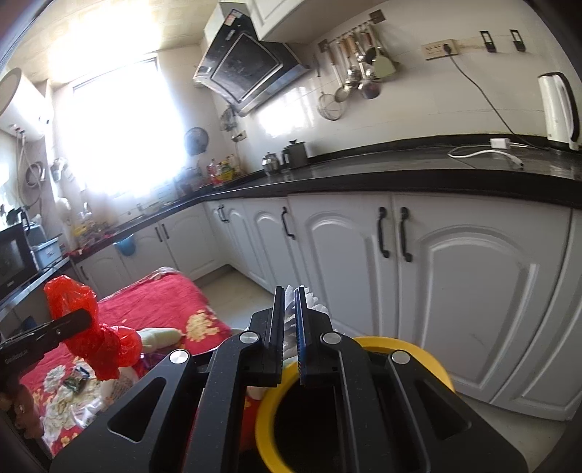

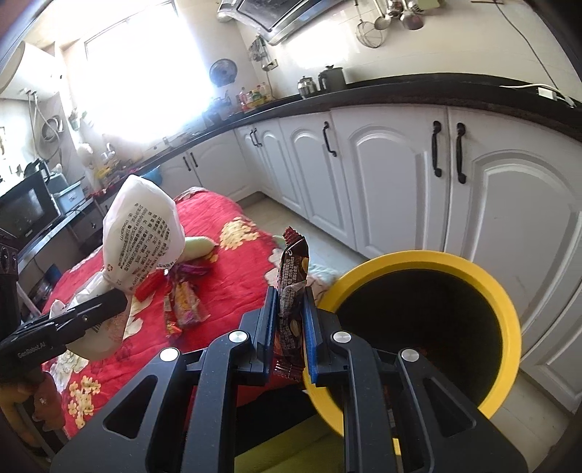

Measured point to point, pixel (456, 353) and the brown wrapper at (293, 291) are 361 millimetres apart.
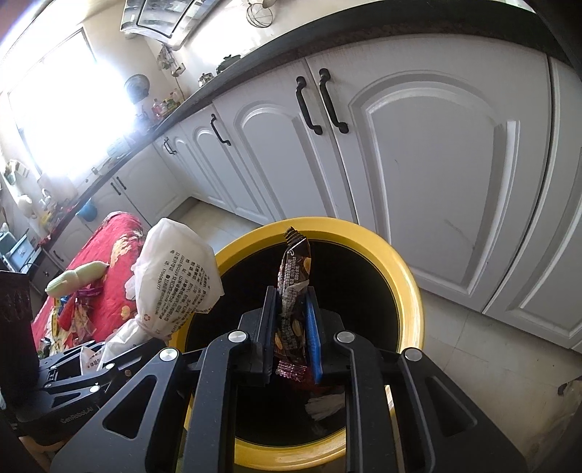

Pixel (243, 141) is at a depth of 622 millimetres.
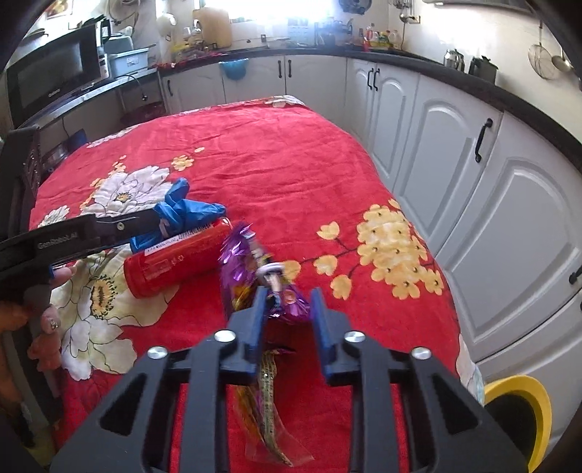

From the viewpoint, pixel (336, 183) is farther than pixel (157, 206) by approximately 53 millimetres.
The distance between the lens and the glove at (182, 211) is 167 millimetres.
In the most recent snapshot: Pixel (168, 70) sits 999 millimetres from the camera.
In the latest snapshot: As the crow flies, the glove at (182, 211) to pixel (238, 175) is 96 millimetres.
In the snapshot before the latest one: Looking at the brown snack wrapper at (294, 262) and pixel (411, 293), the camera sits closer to the brown snack wrapper at (294, 262).
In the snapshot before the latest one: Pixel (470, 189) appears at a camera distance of 261 millimetres.
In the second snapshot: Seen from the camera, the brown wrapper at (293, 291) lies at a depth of 111 millimetres.
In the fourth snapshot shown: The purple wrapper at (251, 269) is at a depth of 128 millimetres.
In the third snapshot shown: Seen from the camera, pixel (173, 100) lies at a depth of 1535 millimetres.
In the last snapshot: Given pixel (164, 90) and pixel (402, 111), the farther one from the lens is pixel (164, 90).
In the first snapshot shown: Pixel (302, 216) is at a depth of 729 millimetres.
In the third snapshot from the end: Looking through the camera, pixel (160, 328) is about 245 millimetres away.
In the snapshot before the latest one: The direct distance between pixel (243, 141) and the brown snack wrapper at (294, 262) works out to 610 millimetres.
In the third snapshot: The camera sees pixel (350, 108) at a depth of 323 millimetres.
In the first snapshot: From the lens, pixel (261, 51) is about 955 millimetres away.
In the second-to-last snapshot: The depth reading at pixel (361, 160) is 397 millimetres.
